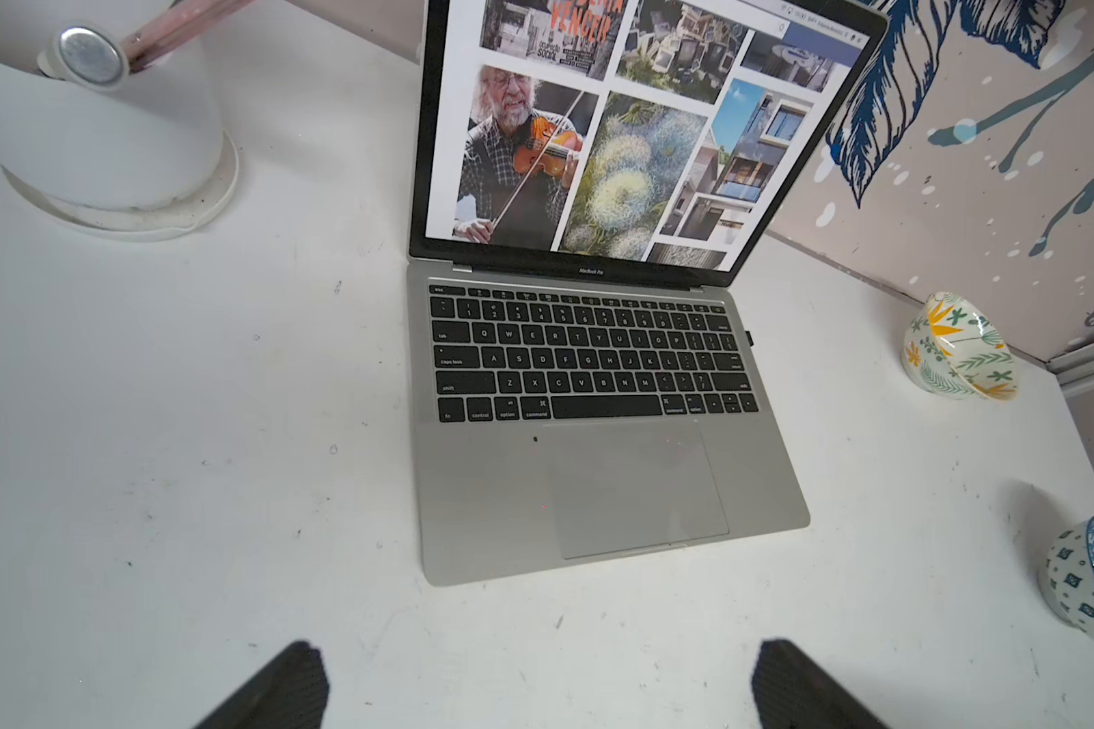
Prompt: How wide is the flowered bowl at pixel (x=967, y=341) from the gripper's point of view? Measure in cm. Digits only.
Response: 11.5

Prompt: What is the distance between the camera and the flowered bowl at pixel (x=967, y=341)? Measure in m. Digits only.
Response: 0.504

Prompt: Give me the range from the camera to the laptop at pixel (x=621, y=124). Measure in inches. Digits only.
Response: 12.2

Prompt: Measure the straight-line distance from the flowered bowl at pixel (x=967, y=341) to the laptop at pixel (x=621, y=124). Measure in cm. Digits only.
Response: 47.1

